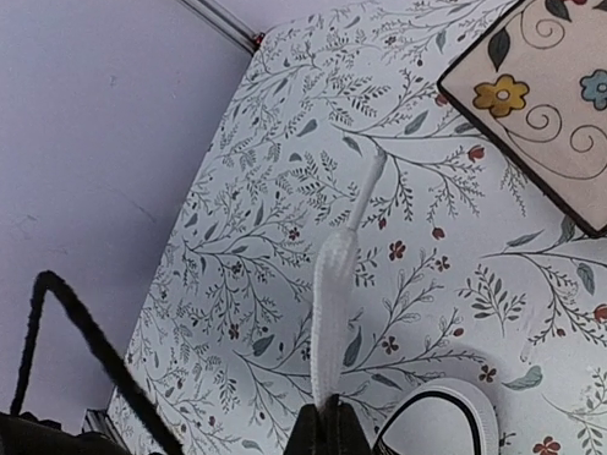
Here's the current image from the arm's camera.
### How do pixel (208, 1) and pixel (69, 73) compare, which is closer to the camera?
pixel (69, 73)

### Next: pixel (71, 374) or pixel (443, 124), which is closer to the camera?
pixel (443, 124)

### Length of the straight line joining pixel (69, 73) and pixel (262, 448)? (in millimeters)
569 mm

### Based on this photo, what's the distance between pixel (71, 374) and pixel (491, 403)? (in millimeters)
658 mm

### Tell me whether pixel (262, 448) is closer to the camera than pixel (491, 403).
no

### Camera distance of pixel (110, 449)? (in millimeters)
204 mm

